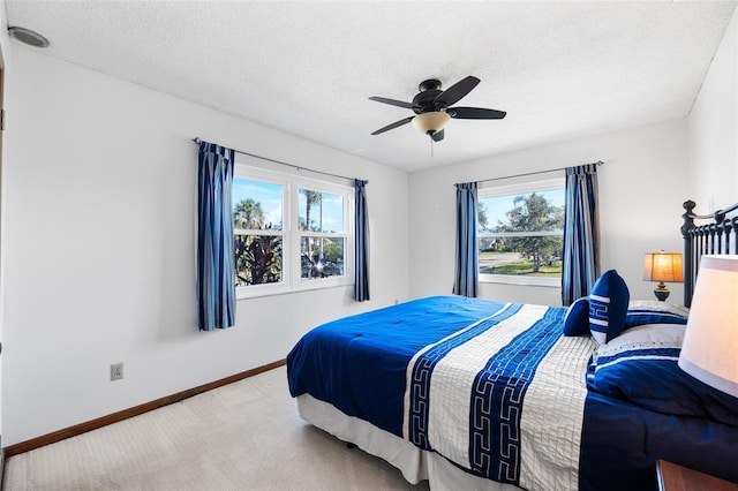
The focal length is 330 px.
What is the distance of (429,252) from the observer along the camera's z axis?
515 centimetres

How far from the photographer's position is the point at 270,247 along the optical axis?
3645 millimetres

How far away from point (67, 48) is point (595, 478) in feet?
11.9

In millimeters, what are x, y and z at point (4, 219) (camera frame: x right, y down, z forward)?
(-2209, -157, 1998)

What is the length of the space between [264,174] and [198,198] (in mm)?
809

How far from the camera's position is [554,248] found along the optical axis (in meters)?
4.10

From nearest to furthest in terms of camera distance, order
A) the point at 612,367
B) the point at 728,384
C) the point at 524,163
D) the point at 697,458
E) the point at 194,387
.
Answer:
the point at 728,384
the point at 697,458
the point at 612,367
the point at 194,387
the point at 524,163

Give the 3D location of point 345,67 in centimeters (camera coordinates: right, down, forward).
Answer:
(-17, -126, 233)

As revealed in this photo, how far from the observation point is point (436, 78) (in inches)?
95.5

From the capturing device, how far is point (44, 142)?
2191 millimetres

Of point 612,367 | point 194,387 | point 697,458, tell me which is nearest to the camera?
point 697,458

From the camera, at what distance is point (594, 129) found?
11.6 feet

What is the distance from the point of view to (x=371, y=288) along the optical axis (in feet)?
15.6

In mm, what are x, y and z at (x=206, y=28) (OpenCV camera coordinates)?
(-950, -1275, 1936)

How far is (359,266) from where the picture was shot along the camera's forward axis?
440 centimetres

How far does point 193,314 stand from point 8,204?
4.58ft

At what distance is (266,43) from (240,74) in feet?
1.61

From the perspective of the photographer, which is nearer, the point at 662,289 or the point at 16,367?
the point at 16,367

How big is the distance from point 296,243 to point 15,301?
7.43ft

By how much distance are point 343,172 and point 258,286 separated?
1830 mm

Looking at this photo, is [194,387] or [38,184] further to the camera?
[194,387]

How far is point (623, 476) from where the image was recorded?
119 centimetres
